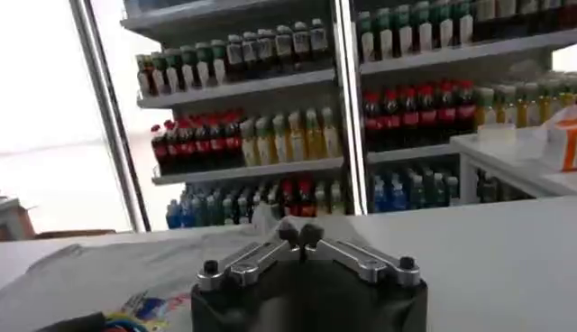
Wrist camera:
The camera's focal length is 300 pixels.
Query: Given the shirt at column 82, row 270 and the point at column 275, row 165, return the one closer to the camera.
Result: The shirt at column 82, row 270.
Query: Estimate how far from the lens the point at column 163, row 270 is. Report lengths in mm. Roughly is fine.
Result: 443 millimetres.
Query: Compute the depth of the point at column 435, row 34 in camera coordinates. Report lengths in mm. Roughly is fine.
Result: 1149 millimetres.
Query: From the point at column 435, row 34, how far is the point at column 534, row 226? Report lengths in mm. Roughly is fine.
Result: 973 millimetres.
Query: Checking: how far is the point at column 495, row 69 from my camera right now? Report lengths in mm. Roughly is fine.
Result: 1398 millimetres.
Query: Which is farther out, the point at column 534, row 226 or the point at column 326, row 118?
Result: The point at column 326, row 118.
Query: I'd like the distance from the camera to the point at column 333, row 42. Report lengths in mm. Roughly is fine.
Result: 1154 millimetres.
